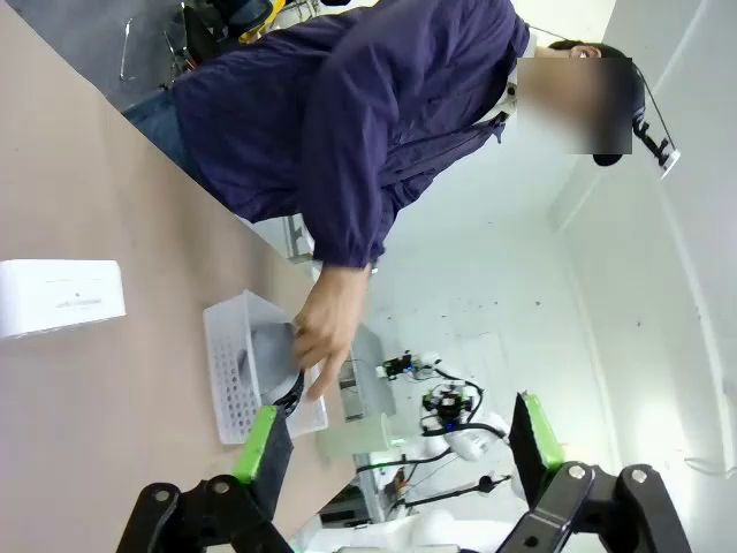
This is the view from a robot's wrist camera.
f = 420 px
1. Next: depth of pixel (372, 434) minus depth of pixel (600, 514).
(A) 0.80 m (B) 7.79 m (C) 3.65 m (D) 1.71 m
A
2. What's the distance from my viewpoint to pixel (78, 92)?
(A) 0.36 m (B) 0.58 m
A
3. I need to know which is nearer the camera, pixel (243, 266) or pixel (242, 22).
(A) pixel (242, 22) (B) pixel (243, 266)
B
